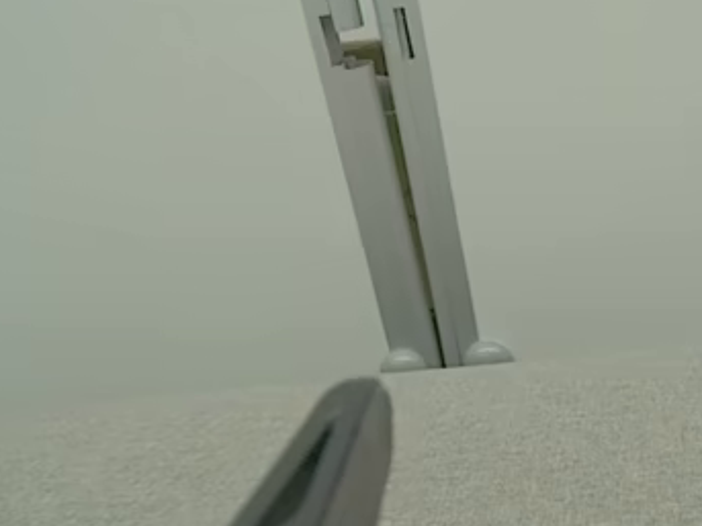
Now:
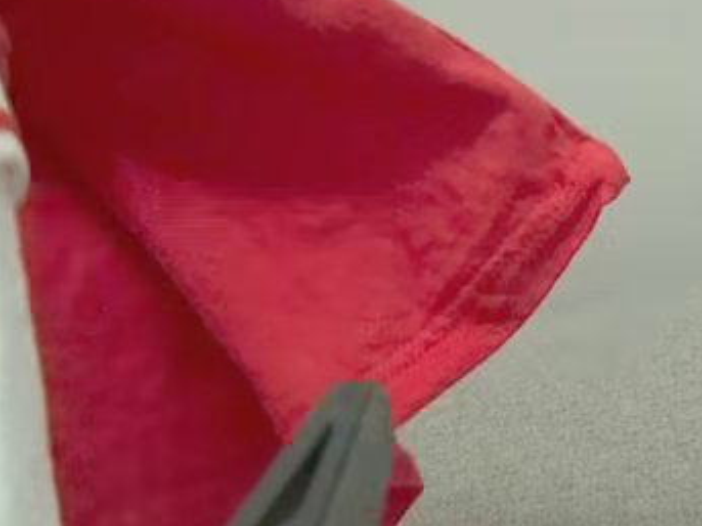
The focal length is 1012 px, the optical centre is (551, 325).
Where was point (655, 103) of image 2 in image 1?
[686, 141]
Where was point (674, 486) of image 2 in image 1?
out of view
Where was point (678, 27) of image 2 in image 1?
out of view
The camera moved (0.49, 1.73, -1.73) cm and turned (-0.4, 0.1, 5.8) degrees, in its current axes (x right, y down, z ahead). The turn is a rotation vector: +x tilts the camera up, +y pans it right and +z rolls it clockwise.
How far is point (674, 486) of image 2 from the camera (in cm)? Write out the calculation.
Match in image 1: out of view, so can't triangulate
Depth ≈ 34.5 cm
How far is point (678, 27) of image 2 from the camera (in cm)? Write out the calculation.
Match in image 1: out of view, so can't triangulate
Depth ≈ 71.5 cm
